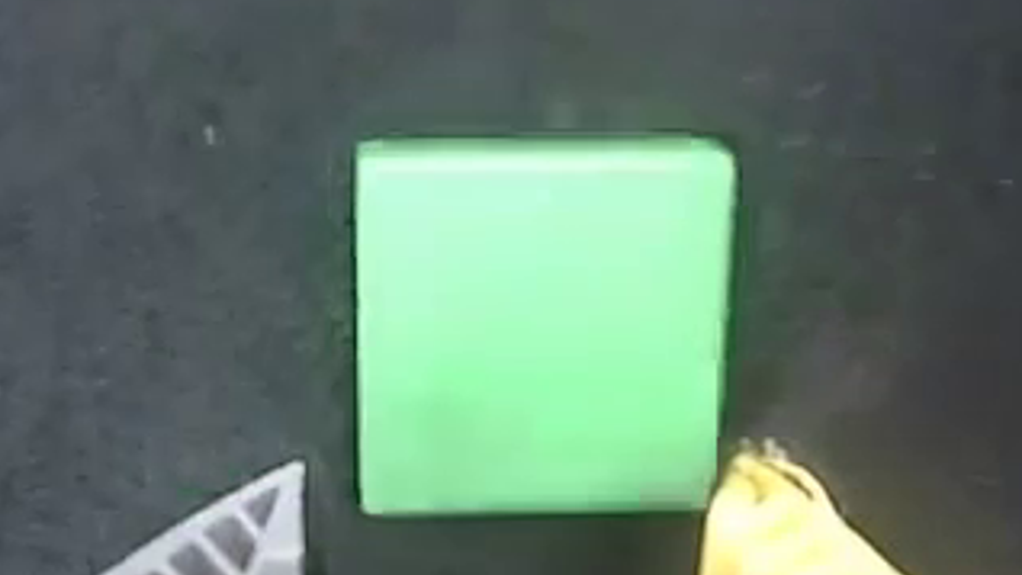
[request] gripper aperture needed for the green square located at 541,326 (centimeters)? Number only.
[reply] 3.5
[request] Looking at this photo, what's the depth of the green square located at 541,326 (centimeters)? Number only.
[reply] 13.3
